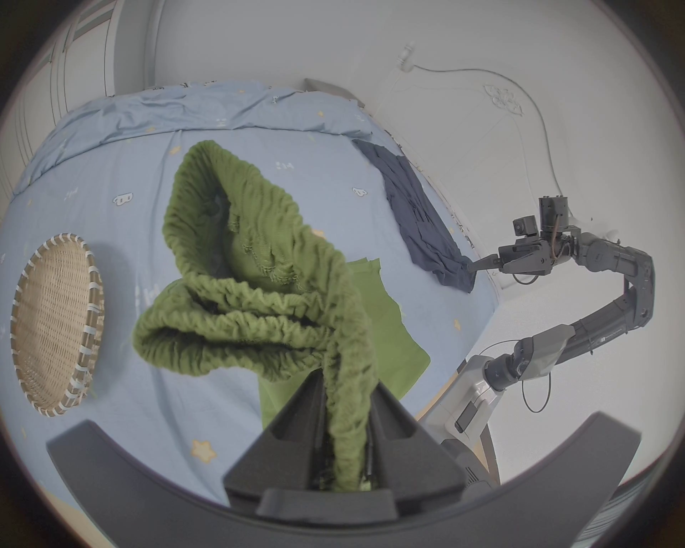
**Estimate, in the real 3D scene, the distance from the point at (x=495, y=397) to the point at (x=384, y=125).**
142.4cm.

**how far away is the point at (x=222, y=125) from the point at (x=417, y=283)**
74.2cm.

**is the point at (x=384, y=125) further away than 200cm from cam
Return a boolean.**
False

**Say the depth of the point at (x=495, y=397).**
33.2cm.

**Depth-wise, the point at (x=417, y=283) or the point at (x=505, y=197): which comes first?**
The point at (x=417, y=283).

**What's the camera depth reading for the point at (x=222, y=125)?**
40.4cm.

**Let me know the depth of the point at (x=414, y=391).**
32.6cm.

